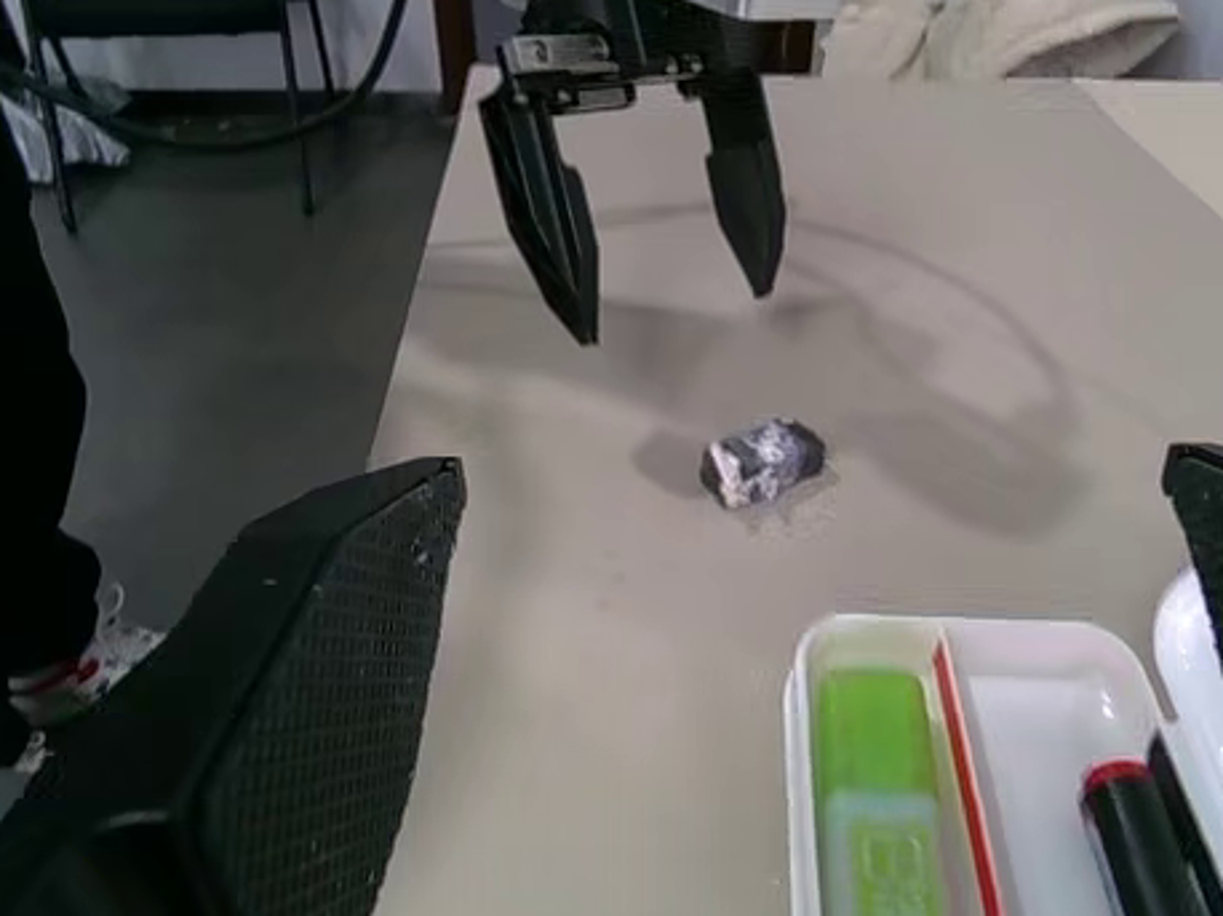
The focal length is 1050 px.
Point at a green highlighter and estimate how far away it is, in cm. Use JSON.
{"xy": [877, 799], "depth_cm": 23.3}
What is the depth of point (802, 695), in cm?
25.6
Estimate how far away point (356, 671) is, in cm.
7.4
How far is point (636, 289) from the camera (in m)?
0.441
